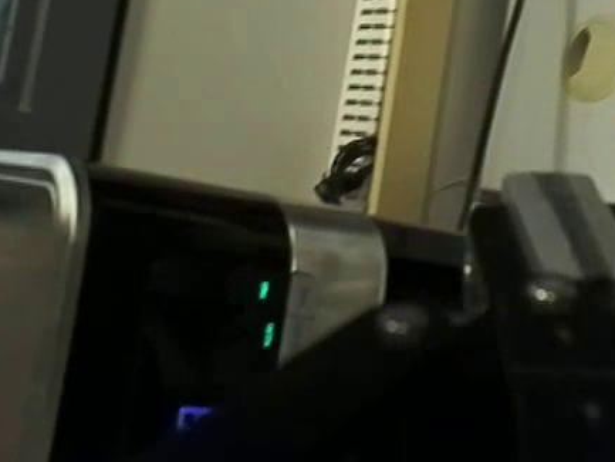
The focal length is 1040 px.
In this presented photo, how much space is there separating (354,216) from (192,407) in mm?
103

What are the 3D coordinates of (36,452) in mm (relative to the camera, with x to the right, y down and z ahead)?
(-91, 74, 365)

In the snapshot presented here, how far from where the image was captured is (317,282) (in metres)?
0.400

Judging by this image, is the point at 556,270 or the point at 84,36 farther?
the point at 84,36

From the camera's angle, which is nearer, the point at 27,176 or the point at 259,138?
the point at 27,176

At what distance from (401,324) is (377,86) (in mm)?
729

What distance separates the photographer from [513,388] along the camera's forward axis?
109 millimetres

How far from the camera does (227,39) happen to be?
858mm

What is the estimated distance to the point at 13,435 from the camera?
1.227ft

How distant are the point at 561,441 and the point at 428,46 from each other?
2.477 ft

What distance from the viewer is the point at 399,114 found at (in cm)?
81.5

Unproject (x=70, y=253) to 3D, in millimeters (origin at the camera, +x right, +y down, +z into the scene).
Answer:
(-81, 7, 363)

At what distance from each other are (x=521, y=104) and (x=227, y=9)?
25.5cm

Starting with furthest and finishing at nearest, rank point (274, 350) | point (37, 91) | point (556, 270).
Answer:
point (37, 91) → point (274, 350) → point (556, 270)

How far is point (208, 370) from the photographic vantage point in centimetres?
38.4

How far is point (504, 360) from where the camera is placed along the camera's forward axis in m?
0.120

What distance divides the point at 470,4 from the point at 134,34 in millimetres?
278

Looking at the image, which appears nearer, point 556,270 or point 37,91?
point 556,270

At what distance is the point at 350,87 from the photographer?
2.887 feet

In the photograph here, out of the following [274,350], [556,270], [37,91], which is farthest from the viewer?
[37,91]

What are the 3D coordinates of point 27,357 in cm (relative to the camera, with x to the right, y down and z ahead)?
(-9.8, 4.4, 37.7)

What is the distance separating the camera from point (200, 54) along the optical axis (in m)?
0.848

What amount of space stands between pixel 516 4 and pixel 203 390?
0.564 metres
